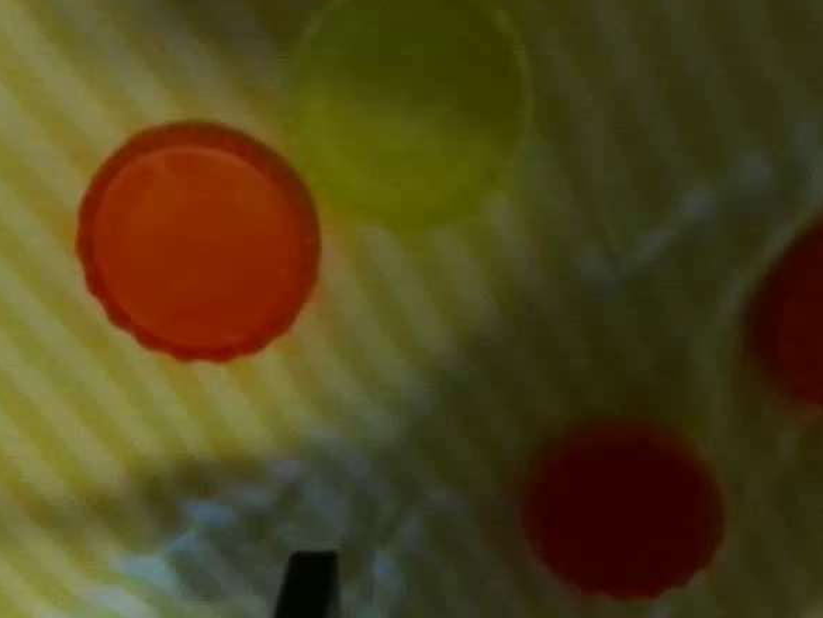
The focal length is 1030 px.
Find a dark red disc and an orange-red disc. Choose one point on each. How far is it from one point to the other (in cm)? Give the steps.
Dark red disc: at (625, 510), depth ≈ 16.5 cm
Orange-red disc: at (199, 241), depth ≈ 14.0 cm
Offset in the image plane ≈ 7.3 cm
Depth offset = 16.5 - 14.0 = 2.5 cm
Distance = √(offset in the image plane² + depth offset²) = √(7.3² + 2.5²) = 7.7 cm
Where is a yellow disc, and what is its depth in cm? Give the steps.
Position in the image: (408, 102)
Edge pixels: (291, 95), (526, 107)
Span in the image = √((526 - 291)² + (107 - 95)²) = 235 px
Real span ≈ 3.0 cm
Depth = focal length · real span / span in the image = 1030 · 3.0 / 235 = 13.1 cm
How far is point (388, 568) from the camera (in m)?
0.171
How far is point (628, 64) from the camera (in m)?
0.132
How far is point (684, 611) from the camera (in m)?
0.177
